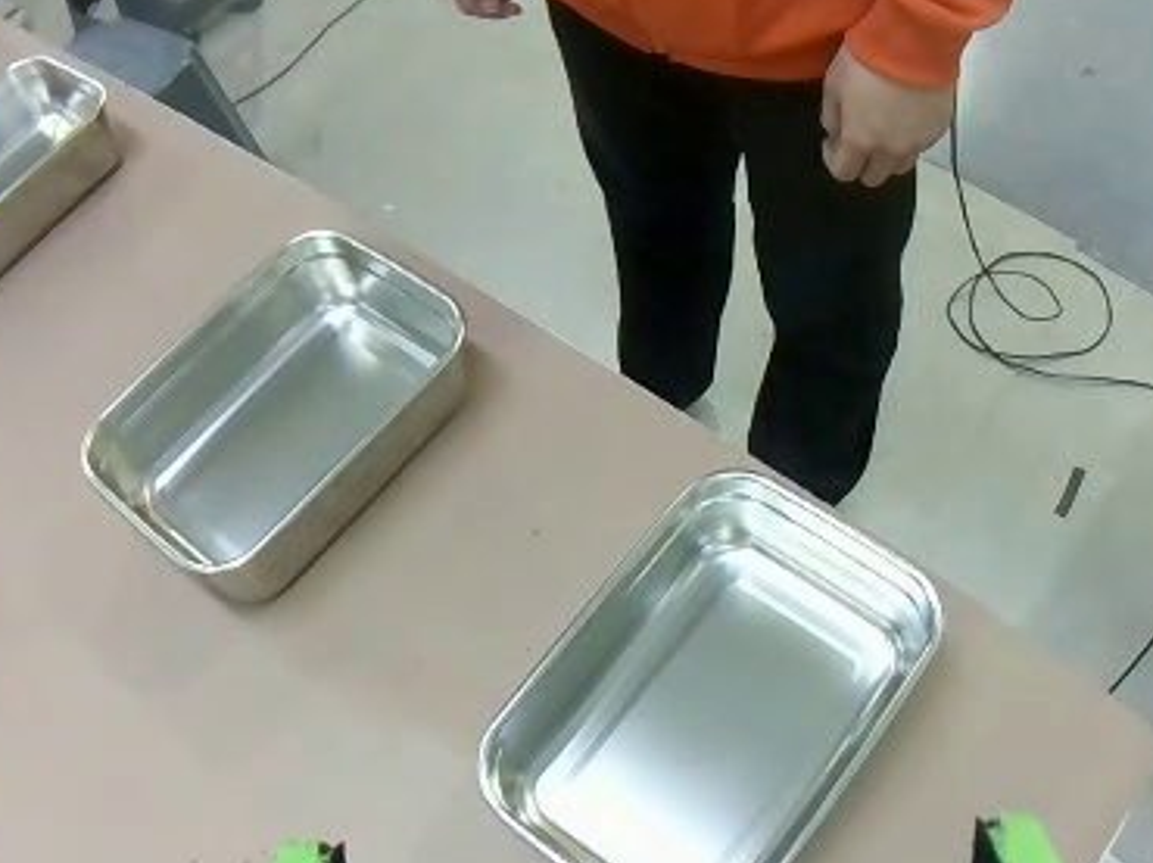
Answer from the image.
Question: Which way should the camera pan to bring the container near (x=285, y=409) to the middle of the frame: left or right?
Answer: Left

Question: Would the container near (x=285, y=409) survive a crop that discards the right half of the image?
Answer: Yes

